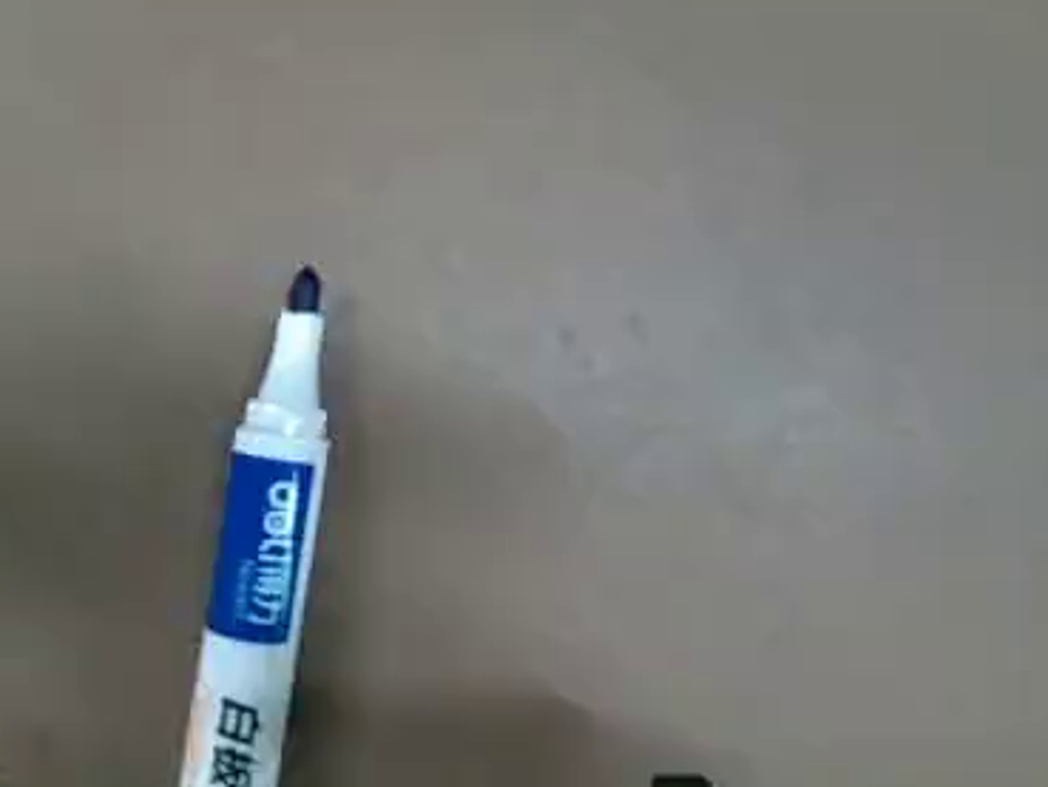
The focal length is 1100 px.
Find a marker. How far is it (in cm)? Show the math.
Pixel: (245, 626)
Opposite edges: (198, 669), (293, 684)
Span in the image = sqrt((293 - 198)**2 + (684 - 669)**2) = 96 px
True span ~ 1.5 cm
Depth = focal length * true span / span in the image = 1100 * 1.5 / 96 = 17.2 cm
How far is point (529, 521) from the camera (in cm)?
17.9
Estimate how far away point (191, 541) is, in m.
0.180
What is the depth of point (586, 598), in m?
0.179
